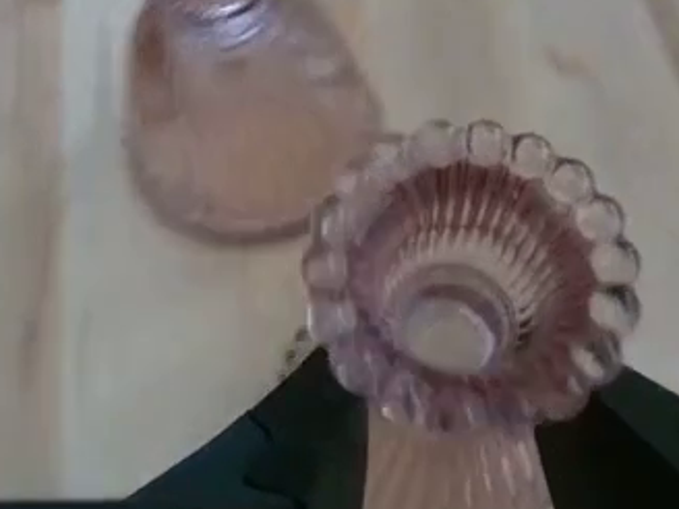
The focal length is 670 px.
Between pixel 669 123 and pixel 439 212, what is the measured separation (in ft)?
0.44

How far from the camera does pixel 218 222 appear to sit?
0.570 ft

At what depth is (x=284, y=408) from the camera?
7.7 cm

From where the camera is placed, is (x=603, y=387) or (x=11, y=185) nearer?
(x=603, y=387)

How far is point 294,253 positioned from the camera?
0.577ft

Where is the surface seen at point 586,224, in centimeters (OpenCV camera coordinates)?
(2.9, -0.4, 7.7)

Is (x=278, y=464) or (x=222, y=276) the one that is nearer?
(x=278, y=464)

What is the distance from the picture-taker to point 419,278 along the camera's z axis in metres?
0.09

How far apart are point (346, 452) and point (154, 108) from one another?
103 millimetres

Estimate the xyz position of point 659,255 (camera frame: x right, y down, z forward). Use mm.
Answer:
(84, 0, 170)

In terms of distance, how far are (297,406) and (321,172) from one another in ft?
0.34

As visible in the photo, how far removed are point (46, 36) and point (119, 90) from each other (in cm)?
3.1

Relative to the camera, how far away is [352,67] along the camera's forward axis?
194 millimetres

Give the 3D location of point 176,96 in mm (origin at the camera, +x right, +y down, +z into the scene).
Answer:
(-35, -34, 149)

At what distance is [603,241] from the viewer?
0.08 m

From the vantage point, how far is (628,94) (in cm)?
19.0

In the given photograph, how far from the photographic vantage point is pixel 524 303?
0.283 ft

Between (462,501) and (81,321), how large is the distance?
101 mm

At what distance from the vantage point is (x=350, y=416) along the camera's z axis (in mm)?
80

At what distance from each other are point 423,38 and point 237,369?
111 millimetres
